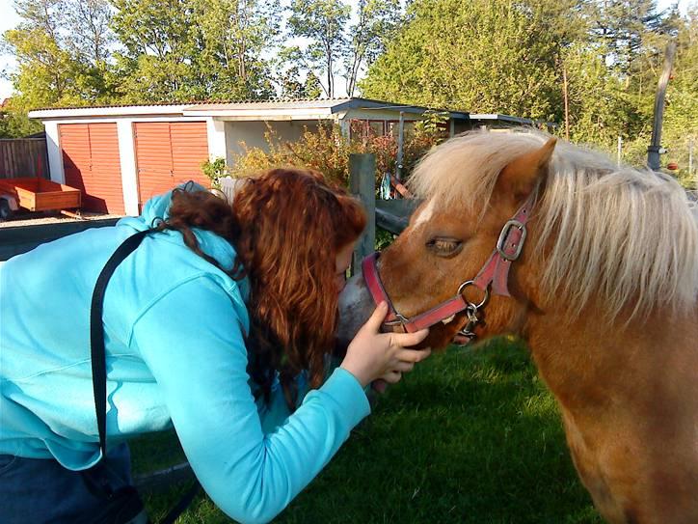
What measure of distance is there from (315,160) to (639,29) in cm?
3711

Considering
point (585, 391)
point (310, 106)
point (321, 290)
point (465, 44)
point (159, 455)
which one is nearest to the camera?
point (321, 290)

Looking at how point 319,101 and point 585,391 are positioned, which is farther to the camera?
point 319,101

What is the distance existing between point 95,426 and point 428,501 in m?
2.02

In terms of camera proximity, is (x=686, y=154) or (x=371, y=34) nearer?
(x=686, y=154)

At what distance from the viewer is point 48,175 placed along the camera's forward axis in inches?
852

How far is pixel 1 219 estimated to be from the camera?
1752cm

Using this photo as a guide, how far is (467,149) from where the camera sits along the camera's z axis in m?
1.89

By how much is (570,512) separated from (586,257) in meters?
1.77

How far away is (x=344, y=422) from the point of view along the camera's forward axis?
1404mm

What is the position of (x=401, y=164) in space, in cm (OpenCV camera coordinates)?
(95, -176, 1038)

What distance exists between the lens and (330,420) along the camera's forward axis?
137cm

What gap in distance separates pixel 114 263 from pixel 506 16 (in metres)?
27.6

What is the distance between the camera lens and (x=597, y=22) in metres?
36.3

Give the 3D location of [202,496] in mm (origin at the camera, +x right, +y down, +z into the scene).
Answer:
(-752, 1206, 2955)

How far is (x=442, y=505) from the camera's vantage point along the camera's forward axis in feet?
9.60

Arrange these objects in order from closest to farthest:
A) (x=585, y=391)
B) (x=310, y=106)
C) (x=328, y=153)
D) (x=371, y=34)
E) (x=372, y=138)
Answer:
(x=585, y=391) < (x=328, y=153) < (x=372, y=138) < (x=310, y=106) < (x=371, y=34)

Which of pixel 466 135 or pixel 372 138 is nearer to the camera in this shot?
pixel 466 135

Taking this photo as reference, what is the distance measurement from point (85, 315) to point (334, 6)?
49.5 metres

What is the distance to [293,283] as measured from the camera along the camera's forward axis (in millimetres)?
1452

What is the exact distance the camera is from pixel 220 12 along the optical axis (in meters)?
33.1

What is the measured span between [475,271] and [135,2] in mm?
35960

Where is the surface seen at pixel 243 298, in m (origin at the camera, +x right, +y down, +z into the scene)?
(-0.27, 0.09, 1.45)
